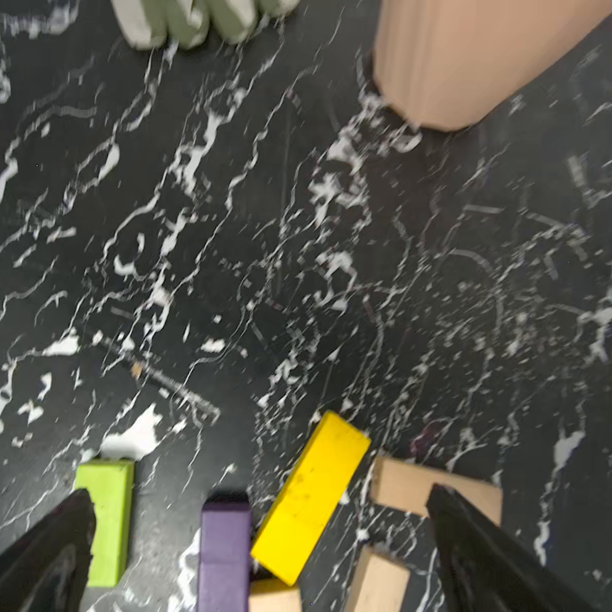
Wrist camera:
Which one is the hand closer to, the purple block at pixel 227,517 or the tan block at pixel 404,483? purple block
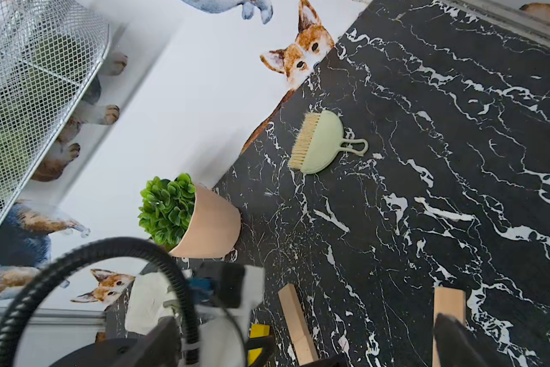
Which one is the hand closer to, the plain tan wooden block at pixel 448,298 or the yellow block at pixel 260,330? plain tan wooden block
